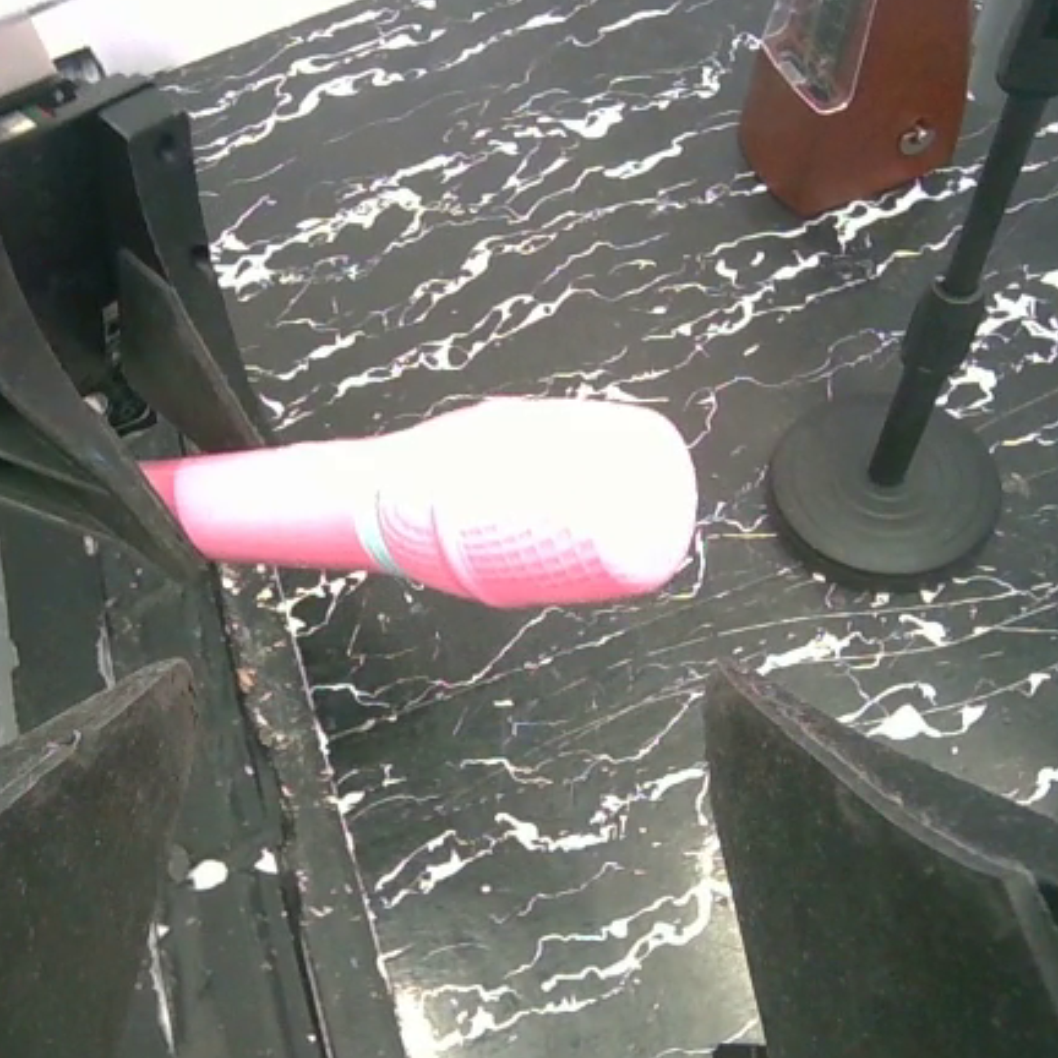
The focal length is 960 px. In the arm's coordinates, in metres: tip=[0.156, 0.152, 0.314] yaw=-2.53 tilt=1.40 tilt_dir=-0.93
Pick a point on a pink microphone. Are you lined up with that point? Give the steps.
Pink microphone: at (510, 500)
Spot straight below the gripper: (569, 959)
Gap right in the image ≈ 0.009 m (as if seen from straight overhead; perspective puts the point's pixel left of the landing spot)
Gap up in the image ≈ 0.046 m
Image right, in the arm's axes = (cos(yaw), sin(yaw)) = (cos(-2.53), sin(-2.53)) = (-0.819, -0.574)
Image up, in the arm's axes = (-sin(yaw), cos(yaw)) = (0.574, -0.819)
Move = gap right × image right + gap up × image up = 0.009 × (-0.819, -0.574) + 0.046 × (0.574, -0.819) = (0.019, -0.043) m
Goal = tip + move = (0.156, 0.152) + (0.019, -0.043) = (0.175, 0.109) m
Distance to move = √(0.019² + (-0.043)²) = 0.047 m
Lined up (within 0.02 m)? 0.047 ≥ 0.02, so no
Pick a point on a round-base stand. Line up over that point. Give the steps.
Round-base stand: at (875, 537)
Spot straight below the gripper: (569, 959)
Gap right in the image ≈ 0.158 m
Gap up in the image ≈ 0.180 m
Image right, in the arm's axes = (cos(yaw), sin(yaw)) = (cos(-2.53), sin(-2.53)) = (-0.819, -0.574)
Image up, in the arm's axes = (-sin(yaw), cos(yaw)) = (0.574, -0.819)
Move = gap right × image right + gap up × image up = 0.158 × (-0.819, -0.574) + 0.180 × (0.574, -0.819) = (-0.026, -0.238) m
Goal = tip + move = (0.156, 0.152) + (-0.026, -0.238) = (0.130, -0.086) m
Distance to move = √((-0.026)² + (-0.238)²) = 0.239 m
Lined up to begin with (within 0.02 m)? 0.239 ≥ 0.02, so no
